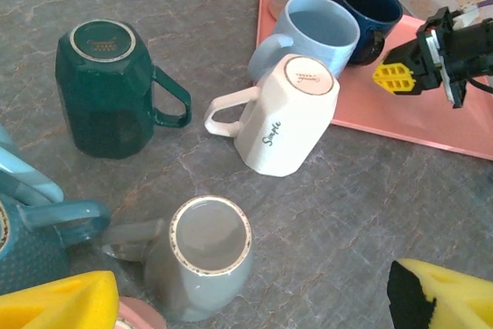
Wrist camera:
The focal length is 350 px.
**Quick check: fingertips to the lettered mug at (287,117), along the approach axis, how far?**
about 21.5cm

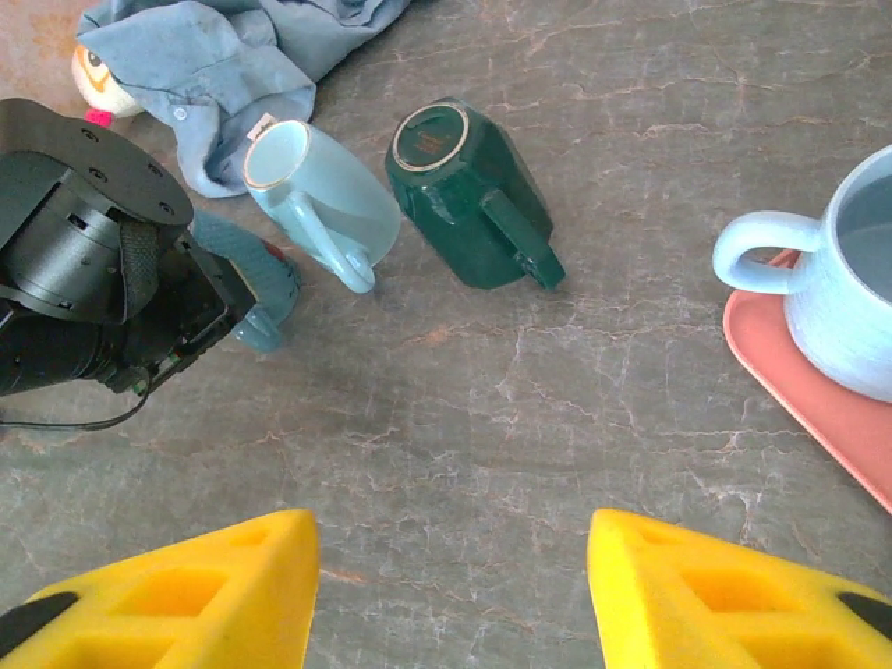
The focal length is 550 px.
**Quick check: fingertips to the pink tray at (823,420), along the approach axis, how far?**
about 15.6cm

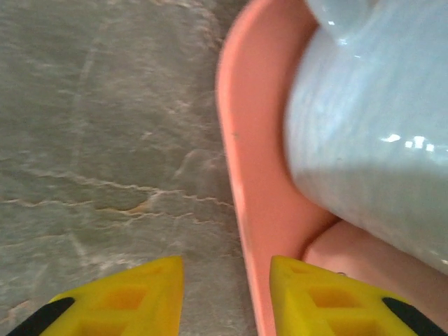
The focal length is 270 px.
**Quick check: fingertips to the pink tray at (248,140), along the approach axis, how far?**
about 2.9cm

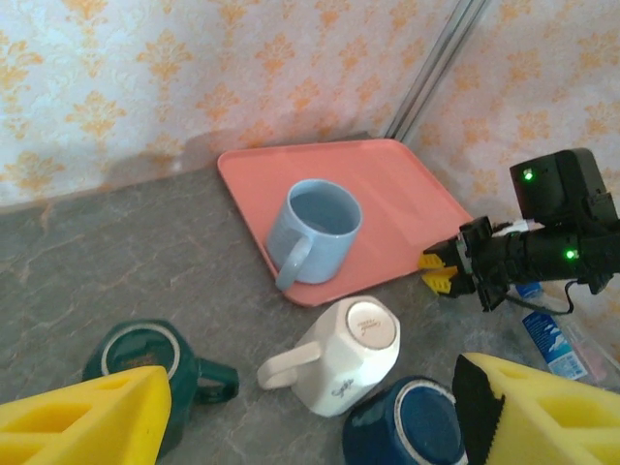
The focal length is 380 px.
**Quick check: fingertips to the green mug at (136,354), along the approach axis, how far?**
about 11.6cm

